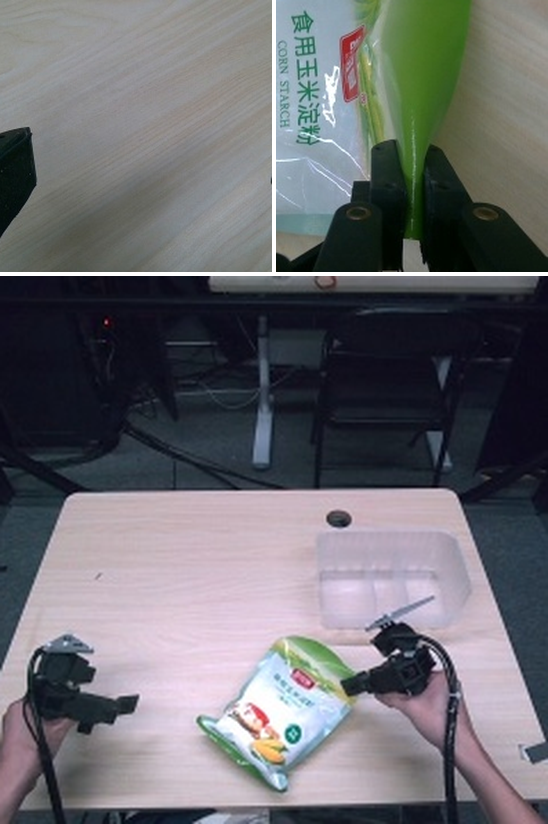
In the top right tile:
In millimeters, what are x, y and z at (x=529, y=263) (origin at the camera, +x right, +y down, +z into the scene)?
(21, 23, 57)

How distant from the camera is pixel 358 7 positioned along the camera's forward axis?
13.0cm

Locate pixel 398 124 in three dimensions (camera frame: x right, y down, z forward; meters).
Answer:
(-0.005, -0.003, 0.093)

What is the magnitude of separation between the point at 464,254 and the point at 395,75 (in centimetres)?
5.6

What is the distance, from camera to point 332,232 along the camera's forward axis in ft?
0.201

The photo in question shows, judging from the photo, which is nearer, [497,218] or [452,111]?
[497,218]

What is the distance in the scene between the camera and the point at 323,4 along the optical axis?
136 mm

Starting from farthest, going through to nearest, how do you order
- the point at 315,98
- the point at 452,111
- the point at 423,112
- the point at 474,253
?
the point at 452,111, the point at 315,98, the point at 423,112, the point at 474,253

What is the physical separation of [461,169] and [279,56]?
10.0 cm

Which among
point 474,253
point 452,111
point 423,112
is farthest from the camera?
point 452,111

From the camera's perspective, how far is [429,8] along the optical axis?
4.09 inches

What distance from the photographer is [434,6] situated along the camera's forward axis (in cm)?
10.5

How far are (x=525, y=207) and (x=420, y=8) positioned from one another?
90 millimetres

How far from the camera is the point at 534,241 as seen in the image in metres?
0.127

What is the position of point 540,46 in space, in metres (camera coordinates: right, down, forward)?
(0.059, -0.041, 0.147)

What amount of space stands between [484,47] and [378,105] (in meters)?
0.078

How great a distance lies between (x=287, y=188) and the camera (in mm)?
131

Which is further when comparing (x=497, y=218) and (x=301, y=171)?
(x=301, y=171)

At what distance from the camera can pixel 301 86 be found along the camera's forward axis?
0.427 feet

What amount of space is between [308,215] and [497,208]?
0.102 metres

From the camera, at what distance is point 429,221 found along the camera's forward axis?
0.075m

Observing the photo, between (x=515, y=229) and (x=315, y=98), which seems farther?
(x=315, y=98)

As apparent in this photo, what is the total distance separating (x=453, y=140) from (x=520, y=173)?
0.109 feet
